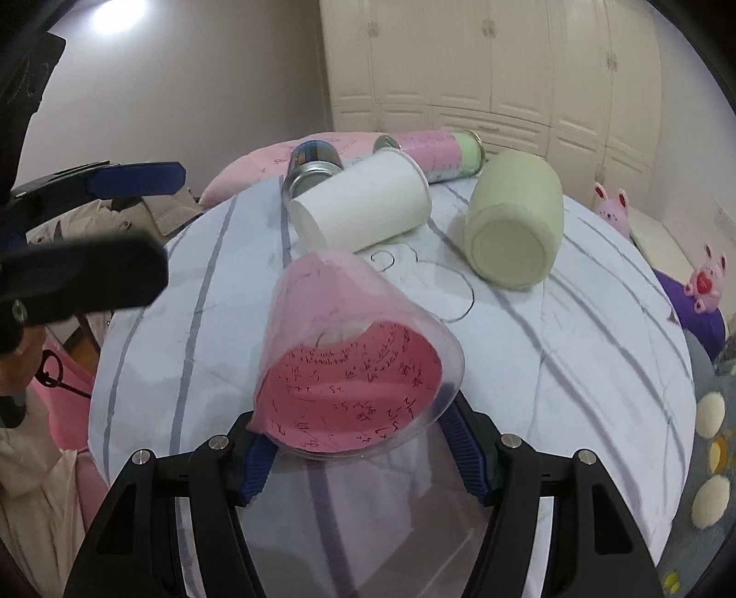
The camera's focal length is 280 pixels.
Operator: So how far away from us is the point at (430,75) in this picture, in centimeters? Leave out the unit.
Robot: 129.4
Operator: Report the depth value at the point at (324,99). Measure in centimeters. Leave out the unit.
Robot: 277.9
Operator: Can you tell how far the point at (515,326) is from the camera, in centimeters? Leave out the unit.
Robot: 14.5
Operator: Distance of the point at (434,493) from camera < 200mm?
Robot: yes
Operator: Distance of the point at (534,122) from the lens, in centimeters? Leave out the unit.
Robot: 119.2
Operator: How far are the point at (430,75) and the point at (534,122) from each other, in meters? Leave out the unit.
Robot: 0.718
